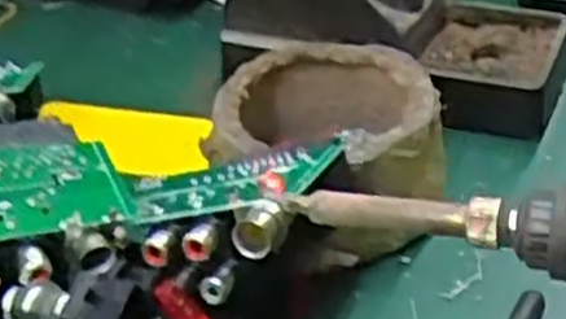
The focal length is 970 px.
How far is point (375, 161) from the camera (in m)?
0.338
